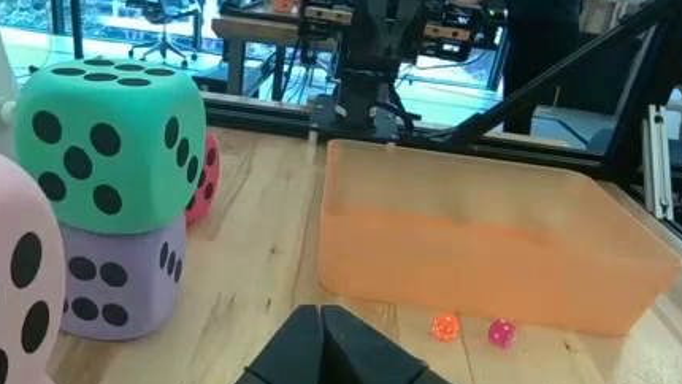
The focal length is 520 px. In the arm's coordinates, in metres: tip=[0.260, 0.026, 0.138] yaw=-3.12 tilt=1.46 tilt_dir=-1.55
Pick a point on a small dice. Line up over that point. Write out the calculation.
Small dice: pixel (501, 327)
Where the gripper would land: below the picture
Error right in the picture ≈ 0.158 m
Error up in the picture ≈ 0.203 m
Picture right, in the arm's axes = (cos(yaw), sin(yaw)) = (cos(-3.12), sin(-3.12)) = (-1.000, -0.022)
Picture up, in the arm's axes = (-sin(yaw), cos(yaw)) = (0.022, -1.000)
Move = error right × picture right + error up × picture up = 0.158 × (-1.000, -0.022) + 0.203 × (0.022, -1.000) = (-0.154, -0.206) m
Goal = tip + move = (0.260, 0.026) + (-0.154, -0.206) = (0.106, -0.180) m
Distance to move = √((-0.154)² + (-0.206)²) = 0.257 m
Lined up before the move (within 0.02 m)? 0.257 ≥ 0.02, so no
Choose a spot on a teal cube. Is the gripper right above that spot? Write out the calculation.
Teal cube: pixel (110, 126)
Where the gripper would land: below the picture
Error right in the picture ≈ -0.092 m
Error up in the picture ≈ 0.153 m
Picture right, in the arm's axes = (cos(yaw), sin(yaw)) = (cos(-3.12), sin(-3.12)) = (-1.000, -0.022)
Picture up, in the arm's axes = (-sin(yaw), cos(yaw)) = (0.022, -1.000)
Move = error right × picture right + error up × picture up = -0.092 × (-1.000, -0.022) + 0.153 × (0.022, -1.000) = (0.095, -0.151) m
Goal = tip + move = (0.260, 0.026) + (0.095, -0.151) = (0.355, -0.125) m
Distance to move = √(0.095² + (-0.151)²) = 0.178 m
Lined up (within 0.02 m)? 0.178 ≥ 0.02, so no
